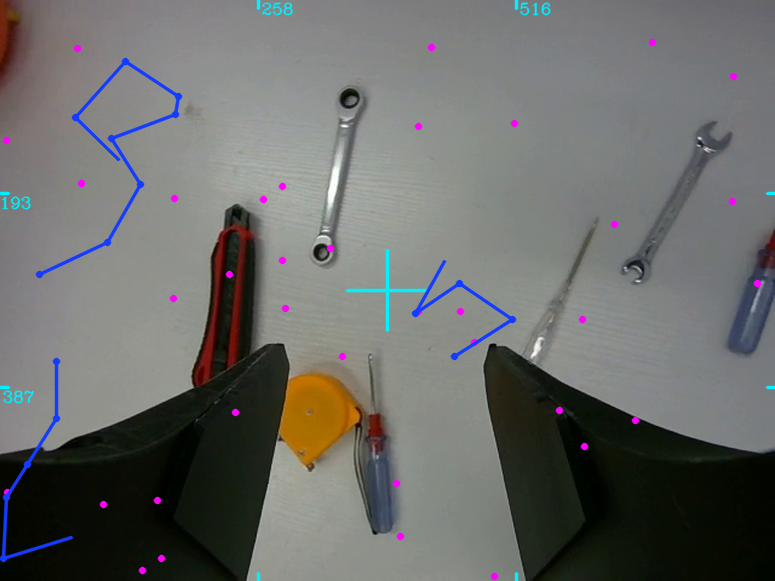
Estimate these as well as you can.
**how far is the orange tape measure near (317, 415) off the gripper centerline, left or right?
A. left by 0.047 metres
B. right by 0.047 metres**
A.

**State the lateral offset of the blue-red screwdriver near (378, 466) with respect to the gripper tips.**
Left by 0.004 metres.

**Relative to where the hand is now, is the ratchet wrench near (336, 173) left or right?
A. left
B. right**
A.

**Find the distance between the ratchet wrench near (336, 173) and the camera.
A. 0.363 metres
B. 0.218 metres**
A.

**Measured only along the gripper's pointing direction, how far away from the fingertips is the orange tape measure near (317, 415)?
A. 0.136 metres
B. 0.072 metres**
B.

